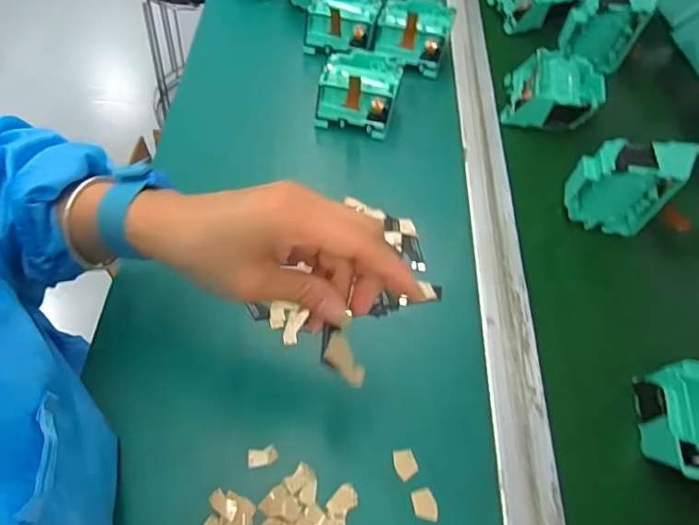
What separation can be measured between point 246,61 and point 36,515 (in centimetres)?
60.5

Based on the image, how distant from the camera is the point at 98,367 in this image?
0.390 m

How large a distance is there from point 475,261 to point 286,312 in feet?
0.530

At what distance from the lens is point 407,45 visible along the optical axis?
568mm

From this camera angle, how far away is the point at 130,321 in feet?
1.325

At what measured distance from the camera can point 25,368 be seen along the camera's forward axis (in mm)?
211

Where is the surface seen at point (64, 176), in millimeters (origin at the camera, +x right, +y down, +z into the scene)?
(-164, -49, 274)

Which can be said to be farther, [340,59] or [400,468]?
[340,59]

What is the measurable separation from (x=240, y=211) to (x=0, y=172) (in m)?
0.165

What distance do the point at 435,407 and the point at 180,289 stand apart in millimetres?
216

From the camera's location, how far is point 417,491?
1.162 feet

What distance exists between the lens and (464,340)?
0.415 m

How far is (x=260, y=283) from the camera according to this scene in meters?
0.265

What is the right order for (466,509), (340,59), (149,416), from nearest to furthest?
1. (466,509)
2. (149,416)
3. (340,59)

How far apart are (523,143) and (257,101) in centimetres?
33.3

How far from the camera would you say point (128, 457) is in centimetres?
37.1

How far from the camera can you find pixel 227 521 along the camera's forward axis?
328 mm

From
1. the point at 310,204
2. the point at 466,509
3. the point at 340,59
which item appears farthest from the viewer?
the point at 340,59

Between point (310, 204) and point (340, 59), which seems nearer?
point (310, 204)

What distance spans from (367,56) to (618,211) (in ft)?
0.877

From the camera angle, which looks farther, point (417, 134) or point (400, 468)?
point (417, 134)

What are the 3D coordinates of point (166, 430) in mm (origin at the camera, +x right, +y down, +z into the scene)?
(-143, 130, 387)

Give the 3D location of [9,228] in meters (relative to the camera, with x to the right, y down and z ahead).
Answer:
(-0.210, -0.021, 0.290)
